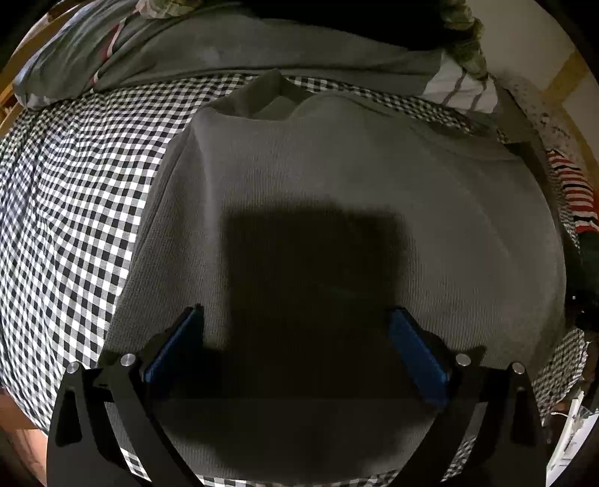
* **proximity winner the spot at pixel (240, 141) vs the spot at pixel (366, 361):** The spot at pixel (366, 361).
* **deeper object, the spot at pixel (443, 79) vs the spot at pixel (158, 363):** The spot at pixel (443, 79).
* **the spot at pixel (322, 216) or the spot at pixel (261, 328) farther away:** The spot at pixel (322, 216).
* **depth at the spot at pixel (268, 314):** 10.6 centimetres.
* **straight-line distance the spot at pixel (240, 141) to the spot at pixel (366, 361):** 14.4 centimetres.
